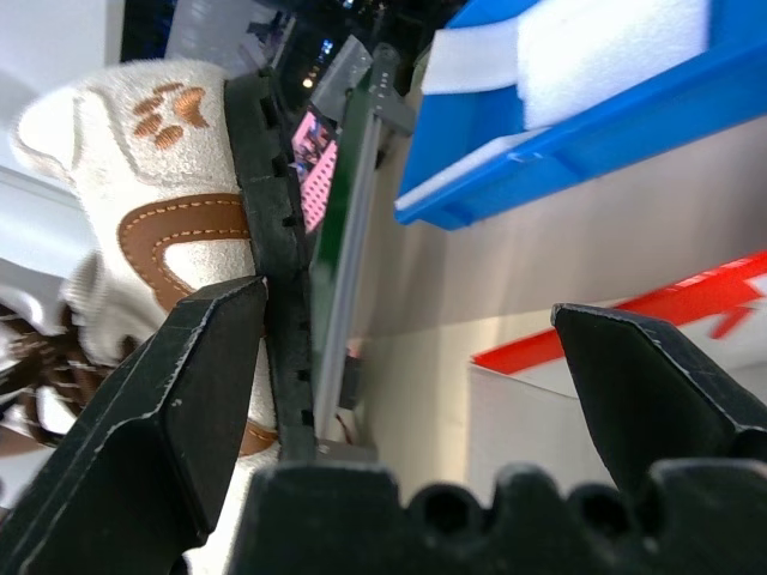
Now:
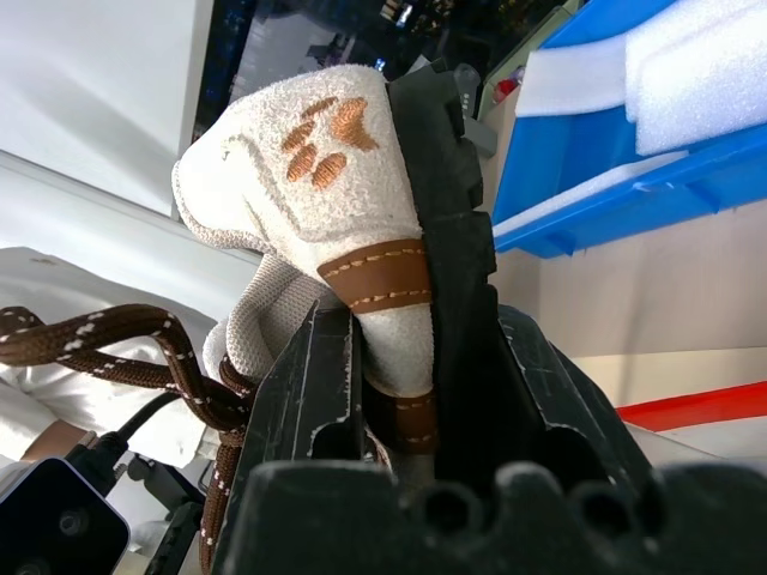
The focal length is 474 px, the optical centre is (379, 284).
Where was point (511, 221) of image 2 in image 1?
[412, 193]
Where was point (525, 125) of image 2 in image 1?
[432, 102]
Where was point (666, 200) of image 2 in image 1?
[541, 171]
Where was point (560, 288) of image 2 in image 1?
[461, 257]
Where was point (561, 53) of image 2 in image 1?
[465, 33]
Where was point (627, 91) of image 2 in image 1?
[518, 71]
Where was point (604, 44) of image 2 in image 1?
[501, 26]
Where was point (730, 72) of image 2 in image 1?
[594, 53]
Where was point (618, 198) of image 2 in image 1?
[497, 168]
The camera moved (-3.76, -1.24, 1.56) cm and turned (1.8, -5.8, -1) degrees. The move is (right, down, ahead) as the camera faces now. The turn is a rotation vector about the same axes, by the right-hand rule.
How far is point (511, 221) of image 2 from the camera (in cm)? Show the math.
Match in image 1: (412, 193)
Lens distortion: small
Corrected for the turn = (412, 193) rotated by (-1.8, 5.8, 1) degrees = (462, 208)
Disparity in x = 462 - 511 = -49 px
Pixels from centre = 462 - 379 = 83 px
Depth = (focal length * move right - pixels from centre * move ahead) / disparity = (474 * (-3.76) - 83 * 1.56) / (-49) = (-1782.24 - 129.48) / (-49) = -1911.72 / (-49) = 39.0 cm
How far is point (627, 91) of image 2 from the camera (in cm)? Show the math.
Match in image 1: (518, 71)
Lens distortion: small
Corrected for the turn = (518, 71) rotated by (-1.8, 5.8, 1) degrees = (573, 84)
Disparity in x = 573 - 627 = -54 px
Pixels from centre = 573 - 379 = 194 px
Depth = (focal length * move right - pixels from centre * move ahead) / disparity = (474 * (-3.76) - 194 * 1.56) / (-54) = (-1782.24 - 302.64) / (-54) = -2084.88 / (-54) = 38.6 cm
